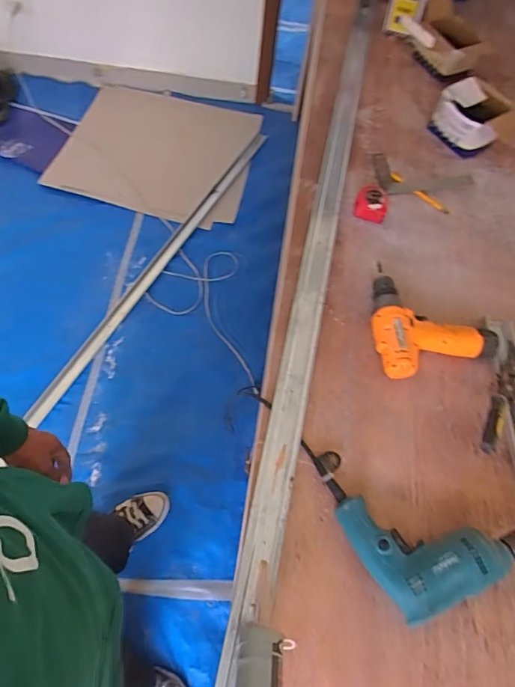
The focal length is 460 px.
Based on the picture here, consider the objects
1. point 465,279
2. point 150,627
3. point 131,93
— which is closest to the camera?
point 465,279

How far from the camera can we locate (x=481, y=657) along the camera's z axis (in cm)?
58.3

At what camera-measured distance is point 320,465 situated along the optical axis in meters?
0.66

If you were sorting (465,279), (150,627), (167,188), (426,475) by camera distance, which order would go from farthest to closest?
1. (167,188)
2. (150,627)
3. (465,279)
4. (426,475)

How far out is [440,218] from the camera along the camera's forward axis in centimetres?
89.1

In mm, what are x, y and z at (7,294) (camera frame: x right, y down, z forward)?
(-845, -165, 1546)

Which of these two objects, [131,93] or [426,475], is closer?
[426,475]

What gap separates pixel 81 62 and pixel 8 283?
3.484ft

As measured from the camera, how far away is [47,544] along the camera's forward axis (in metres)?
0.32

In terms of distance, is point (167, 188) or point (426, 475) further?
point (167, 188)

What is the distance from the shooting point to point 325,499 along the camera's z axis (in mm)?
653

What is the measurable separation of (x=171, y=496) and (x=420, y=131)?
1.12 m

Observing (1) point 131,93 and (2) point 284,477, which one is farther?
(1) point 131,93

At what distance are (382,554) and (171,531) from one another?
82.9 centimetres

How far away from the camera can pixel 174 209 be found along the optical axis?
1726 mm

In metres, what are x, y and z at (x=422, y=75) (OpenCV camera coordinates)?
(0.398, -0.645, 1.105)

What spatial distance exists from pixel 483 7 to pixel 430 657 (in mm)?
1418

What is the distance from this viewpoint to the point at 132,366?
1.47 meters

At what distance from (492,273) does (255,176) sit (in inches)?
47.37

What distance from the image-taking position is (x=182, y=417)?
4.599 feet

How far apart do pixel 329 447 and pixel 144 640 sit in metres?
0.86

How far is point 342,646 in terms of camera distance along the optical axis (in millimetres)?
579

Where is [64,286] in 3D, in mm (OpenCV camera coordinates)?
(-672, -199, 1591)
